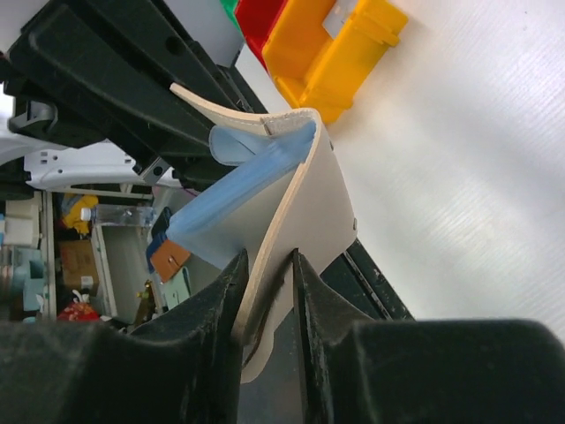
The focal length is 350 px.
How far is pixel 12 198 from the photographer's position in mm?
450

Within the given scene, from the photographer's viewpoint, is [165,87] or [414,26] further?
[414,26]

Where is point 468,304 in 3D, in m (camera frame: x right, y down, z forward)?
(0.173, 0.085, 0.324)

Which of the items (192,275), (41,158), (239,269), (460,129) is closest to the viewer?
(239,269)

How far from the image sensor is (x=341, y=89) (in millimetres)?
417

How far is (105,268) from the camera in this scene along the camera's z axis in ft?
7.398

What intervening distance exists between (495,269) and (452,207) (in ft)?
0.227

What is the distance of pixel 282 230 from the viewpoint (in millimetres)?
130

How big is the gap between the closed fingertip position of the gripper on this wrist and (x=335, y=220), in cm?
4.9

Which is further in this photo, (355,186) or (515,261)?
(355,186)

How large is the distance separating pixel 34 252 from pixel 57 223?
0.299 m

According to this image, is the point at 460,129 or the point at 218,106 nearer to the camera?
the point at 218,106

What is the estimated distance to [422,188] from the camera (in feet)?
1.194

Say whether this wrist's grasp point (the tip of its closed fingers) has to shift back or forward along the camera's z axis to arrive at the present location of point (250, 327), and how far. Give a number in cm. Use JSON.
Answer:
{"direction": "back", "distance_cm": 3.1}

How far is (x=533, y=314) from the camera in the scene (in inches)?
11.15

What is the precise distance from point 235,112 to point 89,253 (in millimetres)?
2588

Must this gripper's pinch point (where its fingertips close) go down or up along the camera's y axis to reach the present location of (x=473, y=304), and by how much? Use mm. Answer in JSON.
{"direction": "down", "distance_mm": 64}

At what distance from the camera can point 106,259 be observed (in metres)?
2.333

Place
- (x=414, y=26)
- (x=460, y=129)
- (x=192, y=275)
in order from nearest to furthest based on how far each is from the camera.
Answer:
1. (x=460, y=129)
2. (x=414, y=26)
3. (x=192, y=275)

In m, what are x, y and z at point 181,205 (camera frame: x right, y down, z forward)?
(-0.249, -0.021, 0.832)

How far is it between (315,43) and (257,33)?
0.440 ft

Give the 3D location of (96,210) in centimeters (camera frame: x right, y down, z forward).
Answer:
(-48.9, -0.8, 89.3)

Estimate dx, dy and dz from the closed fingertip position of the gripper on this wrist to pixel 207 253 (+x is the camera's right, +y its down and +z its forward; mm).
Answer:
(-29, -2, 5)

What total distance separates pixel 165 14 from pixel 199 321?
0.544ft

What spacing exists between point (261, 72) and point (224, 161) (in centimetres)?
50.0

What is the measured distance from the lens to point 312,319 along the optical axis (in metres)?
0.079

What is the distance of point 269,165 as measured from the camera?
0.460ft
